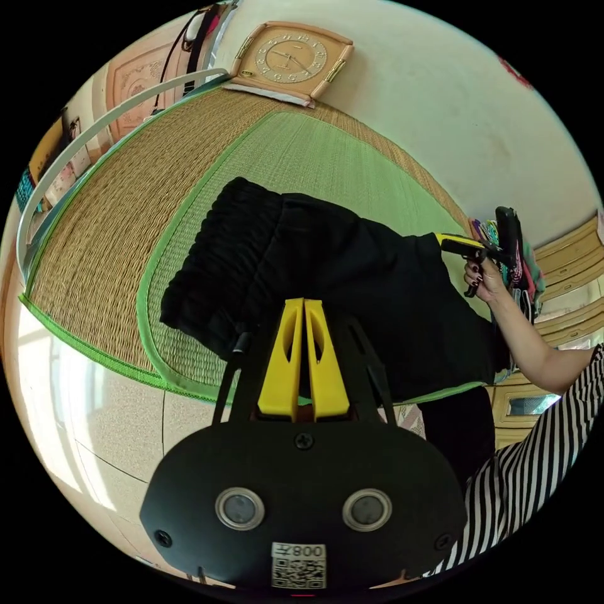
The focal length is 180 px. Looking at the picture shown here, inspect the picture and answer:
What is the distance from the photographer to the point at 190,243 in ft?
0.706

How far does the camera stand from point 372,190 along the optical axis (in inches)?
16.72

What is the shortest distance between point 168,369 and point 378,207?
563mm

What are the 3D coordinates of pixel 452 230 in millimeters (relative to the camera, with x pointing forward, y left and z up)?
(652, -736, 396)

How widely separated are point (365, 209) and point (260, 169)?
26.6 cm

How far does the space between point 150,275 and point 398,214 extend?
2.009 ft

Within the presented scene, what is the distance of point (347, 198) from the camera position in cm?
37.0

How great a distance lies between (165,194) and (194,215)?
0.087m

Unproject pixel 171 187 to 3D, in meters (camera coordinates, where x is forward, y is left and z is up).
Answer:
(0.215, 0.240, 0.218)

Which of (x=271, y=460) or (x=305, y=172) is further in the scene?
(x=305, y=172)

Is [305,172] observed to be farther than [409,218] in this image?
No

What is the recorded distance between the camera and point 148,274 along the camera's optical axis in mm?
181

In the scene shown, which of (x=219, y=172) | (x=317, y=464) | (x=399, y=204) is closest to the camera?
(x=317, y=464)

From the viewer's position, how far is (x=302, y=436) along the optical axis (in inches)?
1.97

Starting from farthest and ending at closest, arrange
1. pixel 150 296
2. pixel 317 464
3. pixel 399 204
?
pixel 399 204 → pixel 150 296 → pixel 317 464

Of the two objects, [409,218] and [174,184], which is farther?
[409,218]

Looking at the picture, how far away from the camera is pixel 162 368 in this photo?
16.5cm

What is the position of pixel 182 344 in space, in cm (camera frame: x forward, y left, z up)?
(18.4, 15.0, -4.3)

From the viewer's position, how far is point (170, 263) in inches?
7.78

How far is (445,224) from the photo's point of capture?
2.067ft

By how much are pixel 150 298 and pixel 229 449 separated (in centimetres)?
23.0

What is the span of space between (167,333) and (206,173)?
29.7 centimetres

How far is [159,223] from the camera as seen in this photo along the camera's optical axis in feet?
0.657
